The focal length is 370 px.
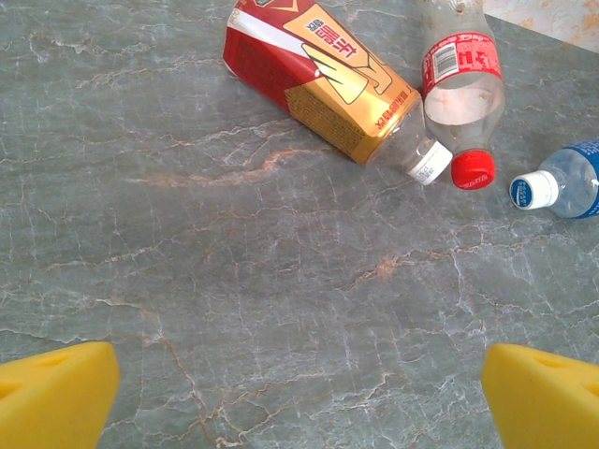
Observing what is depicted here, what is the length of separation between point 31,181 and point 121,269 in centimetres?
7.9

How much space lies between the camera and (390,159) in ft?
0.85

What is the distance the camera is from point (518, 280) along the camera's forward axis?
0.29 metres

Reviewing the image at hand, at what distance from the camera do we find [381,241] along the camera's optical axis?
0.887 ft

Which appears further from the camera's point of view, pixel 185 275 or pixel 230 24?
pixel 230 24

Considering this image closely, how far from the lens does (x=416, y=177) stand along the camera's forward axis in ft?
0.87

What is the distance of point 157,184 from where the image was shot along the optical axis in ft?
0.80

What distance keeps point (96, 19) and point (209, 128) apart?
0.13 metres

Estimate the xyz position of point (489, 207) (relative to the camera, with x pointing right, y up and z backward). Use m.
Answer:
(0.167, 0.016, -0.313)

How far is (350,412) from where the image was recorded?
0.22 meters

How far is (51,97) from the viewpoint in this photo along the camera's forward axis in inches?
9.70

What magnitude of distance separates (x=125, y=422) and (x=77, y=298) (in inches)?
2.81

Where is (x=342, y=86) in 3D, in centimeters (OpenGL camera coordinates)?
(3.1, 9.1, -24.1)

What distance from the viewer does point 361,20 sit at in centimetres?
36.7

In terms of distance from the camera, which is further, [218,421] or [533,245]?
[533,245]

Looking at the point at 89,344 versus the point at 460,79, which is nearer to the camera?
the point at 89,344

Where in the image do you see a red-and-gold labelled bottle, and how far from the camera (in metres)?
[323, 79], 0.242 metres
